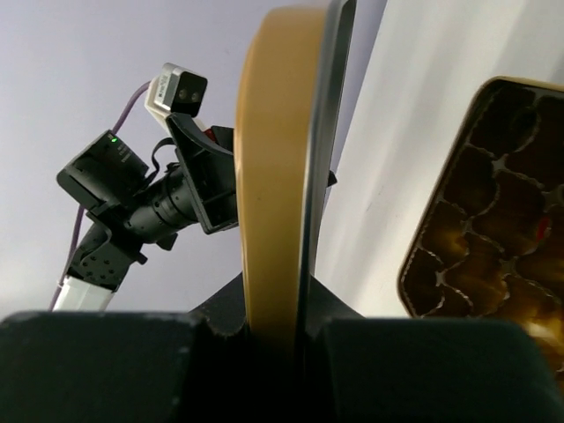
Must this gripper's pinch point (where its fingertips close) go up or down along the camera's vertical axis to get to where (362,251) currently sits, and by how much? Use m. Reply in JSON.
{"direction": "down", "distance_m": 0.042}

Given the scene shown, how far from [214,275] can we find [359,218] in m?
0.451

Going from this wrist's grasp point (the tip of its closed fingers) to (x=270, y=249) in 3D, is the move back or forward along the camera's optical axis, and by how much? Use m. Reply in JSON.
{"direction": "back", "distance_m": 0.085}

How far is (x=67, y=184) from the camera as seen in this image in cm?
32.5

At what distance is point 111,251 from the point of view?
0.352m

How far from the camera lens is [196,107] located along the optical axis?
13.53 inches

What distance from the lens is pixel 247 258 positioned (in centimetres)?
6.7

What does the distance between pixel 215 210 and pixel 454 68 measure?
27.8 cm

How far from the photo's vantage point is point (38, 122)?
60.2cm

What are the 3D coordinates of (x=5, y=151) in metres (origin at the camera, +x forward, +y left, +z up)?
(0.614, 0.499, 0.108)

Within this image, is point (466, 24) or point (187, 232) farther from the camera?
point (187, 232)

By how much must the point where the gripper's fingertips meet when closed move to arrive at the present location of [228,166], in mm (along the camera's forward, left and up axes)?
(119, 40, 52)

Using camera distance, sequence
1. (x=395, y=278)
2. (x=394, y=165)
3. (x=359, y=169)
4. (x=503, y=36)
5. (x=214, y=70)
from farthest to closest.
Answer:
(x=214, y=70)
(x=359, y=169)
(x=394, y=165)
(x=395, y=278)
(x=503, y=36)

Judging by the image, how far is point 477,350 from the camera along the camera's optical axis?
32mm

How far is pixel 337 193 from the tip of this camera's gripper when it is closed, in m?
0.528

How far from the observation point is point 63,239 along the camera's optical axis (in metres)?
0.711

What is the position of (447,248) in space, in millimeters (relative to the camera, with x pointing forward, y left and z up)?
(269, -128, -29)

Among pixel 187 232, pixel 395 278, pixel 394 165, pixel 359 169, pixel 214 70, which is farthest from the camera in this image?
pixel 187 232

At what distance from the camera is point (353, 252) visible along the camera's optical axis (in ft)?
1.800

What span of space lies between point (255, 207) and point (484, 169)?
8.75 inches

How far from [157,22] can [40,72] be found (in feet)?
0.701

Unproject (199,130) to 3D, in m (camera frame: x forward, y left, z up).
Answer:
(0.285, 0.069, 0.066)

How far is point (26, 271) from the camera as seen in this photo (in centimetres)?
73.4

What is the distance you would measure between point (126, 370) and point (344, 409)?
0.064 feet

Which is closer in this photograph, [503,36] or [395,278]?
[503,36]

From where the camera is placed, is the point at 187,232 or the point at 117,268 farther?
the point at 187,232
